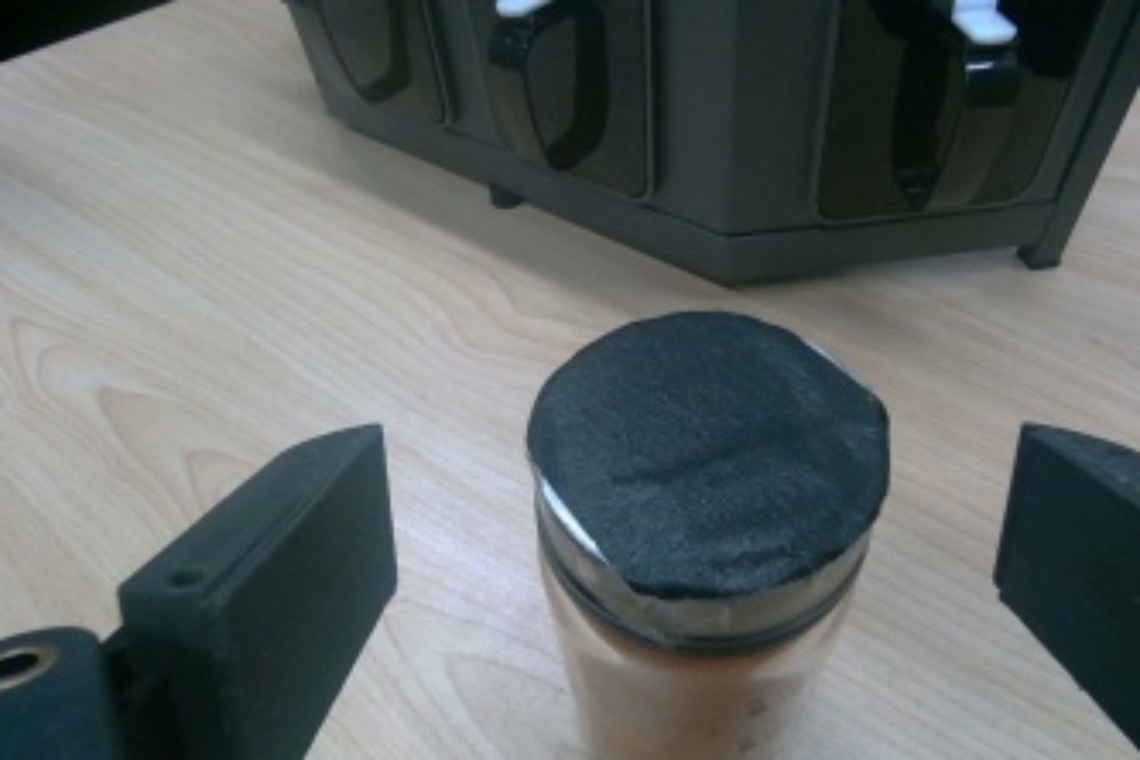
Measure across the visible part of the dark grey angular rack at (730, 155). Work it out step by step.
Actual size: about 33.6 cm
Opposite edges: (381, 142), (1110, 142)
Apparent size = 1110 - 381 = 729 px
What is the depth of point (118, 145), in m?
0.420
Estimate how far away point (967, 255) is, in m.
0.321
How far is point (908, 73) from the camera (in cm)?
23.8
